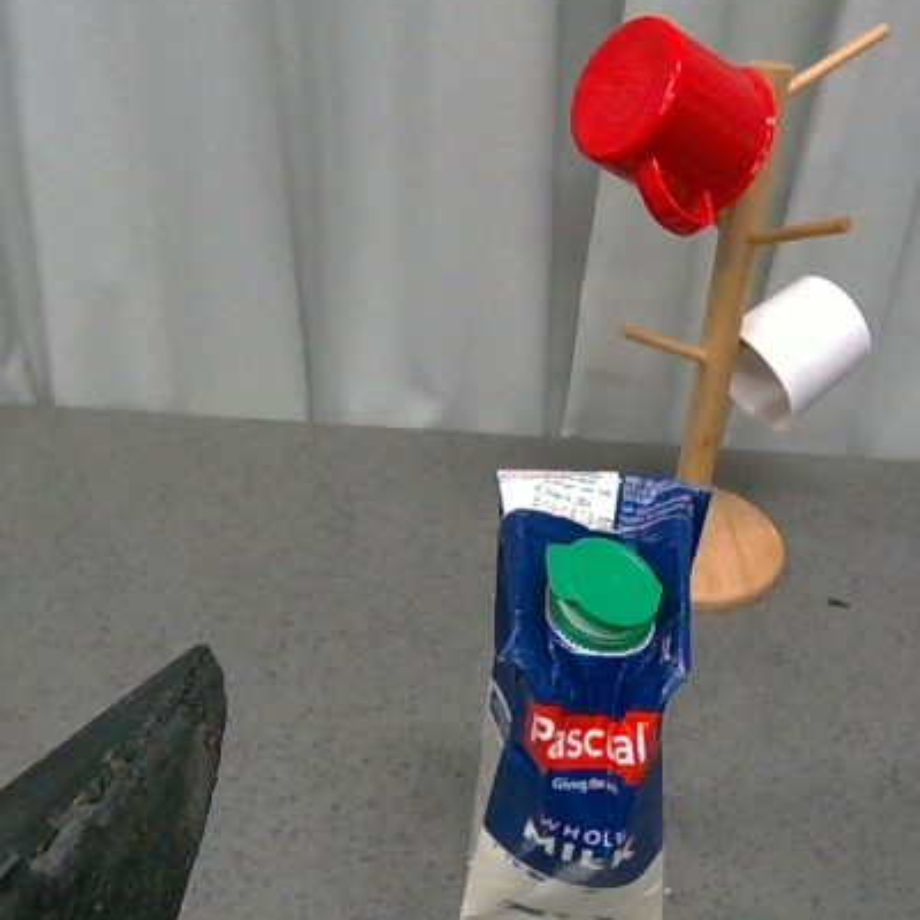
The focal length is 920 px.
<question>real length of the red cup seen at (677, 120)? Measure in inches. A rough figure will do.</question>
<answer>About 4 inches.</answer>
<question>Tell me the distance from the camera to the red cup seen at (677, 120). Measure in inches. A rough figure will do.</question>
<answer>Maybe 15 inches.</answer>
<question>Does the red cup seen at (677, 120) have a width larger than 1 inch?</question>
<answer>yes</answer>
